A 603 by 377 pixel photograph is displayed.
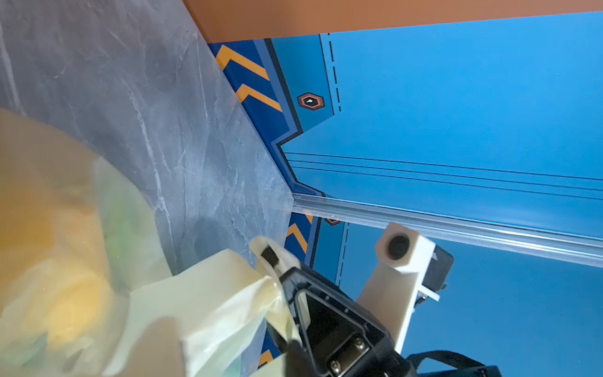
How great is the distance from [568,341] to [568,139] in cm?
47.5

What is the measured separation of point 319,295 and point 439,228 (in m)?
0.73

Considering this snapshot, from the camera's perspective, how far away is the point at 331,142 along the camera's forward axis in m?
0.64

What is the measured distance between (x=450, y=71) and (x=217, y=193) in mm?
344

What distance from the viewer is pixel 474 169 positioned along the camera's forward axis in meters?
0.63

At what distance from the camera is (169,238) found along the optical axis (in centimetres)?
36.9

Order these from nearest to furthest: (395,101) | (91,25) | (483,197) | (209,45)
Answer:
(91,25) → (209,45) → (395,101) → (483,197)

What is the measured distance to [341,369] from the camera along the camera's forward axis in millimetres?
222

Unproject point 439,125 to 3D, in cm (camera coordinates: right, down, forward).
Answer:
(20.2, -9.2, 53.2)

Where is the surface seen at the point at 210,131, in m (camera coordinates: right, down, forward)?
(-0.132, -0.076, 0.432)

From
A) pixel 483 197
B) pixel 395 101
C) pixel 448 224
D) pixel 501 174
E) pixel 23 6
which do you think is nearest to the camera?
pixel 23 6

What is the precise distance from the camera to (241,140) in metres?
0.53

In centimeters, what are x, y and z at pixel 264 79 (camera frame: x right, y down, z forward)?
(-6.3, -16.1, 48.9)

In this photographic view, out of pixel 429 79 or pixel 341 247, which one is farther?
pixel 341 247

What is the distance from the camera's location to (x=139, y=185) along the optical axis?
1.013ft

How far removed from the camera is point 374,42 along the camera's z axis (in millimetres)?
399

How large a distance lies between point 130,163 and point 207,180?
15.1 centimetres

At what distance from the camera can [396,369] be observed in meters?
0.23

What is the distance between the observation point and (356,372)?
0.743ft

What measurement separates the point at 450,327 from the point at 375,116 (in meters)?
0.54

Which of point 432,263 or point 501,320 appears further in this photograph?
point 501,320

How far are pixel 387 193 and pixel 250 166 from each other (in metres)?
0.37

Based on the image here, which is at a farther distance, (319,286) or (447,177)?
(447,177)
